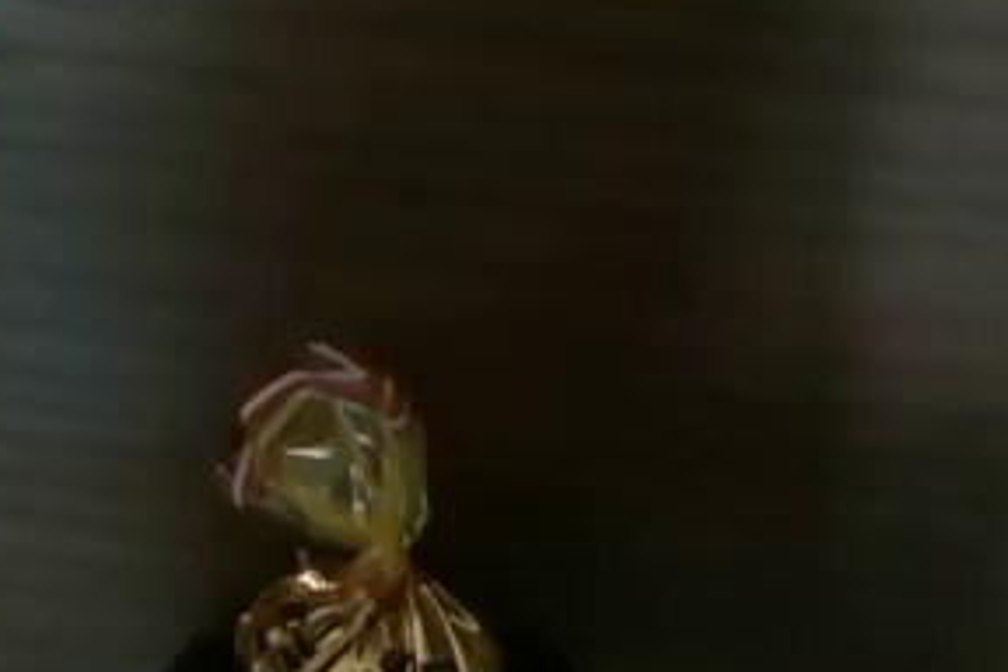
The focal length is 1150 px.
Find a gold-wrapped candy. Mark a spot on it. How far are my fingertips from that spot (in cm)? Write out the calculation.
Where the fingertips would meet: pixel (396, 640), depth ~ 9.9 cm
Gold-wrapped candy: pixel (372, 659), depth ~ 8.4 cm
Ahead = object depth - fingertip depth = 8.4 - 9.9 = -1.5 cm
Right of the fingertips ~ -0.2 cm
Down from the fingertips ~ -0.3 cm
Distance = sqrt(ahead**2 + right**2 + down**2) = sqrt((-1.5)**2 + (-0.2)**2 + (-0.3)**2) = 1.5 cm
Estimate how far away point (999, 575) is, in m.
0.094
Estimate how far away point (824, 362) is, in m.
0.088
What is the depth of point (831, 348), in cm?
8.8
